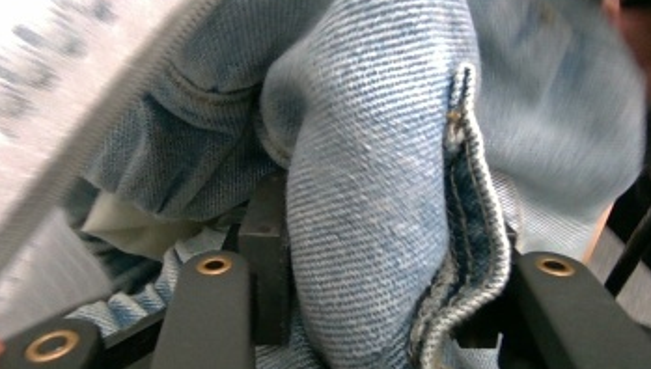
how far away is the point @ x=370, y=159 from the camera in this shot
Report lengths in millimetres.
~65mm.

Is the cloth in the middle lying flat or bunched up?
Bunched up

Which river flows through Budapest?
The Danube

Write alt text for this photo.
A close-up of crumpled light blue denim between the dark jaws of a gripper.

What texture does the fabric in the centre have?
It has a visible diagonal weave of fine white and blue lines.

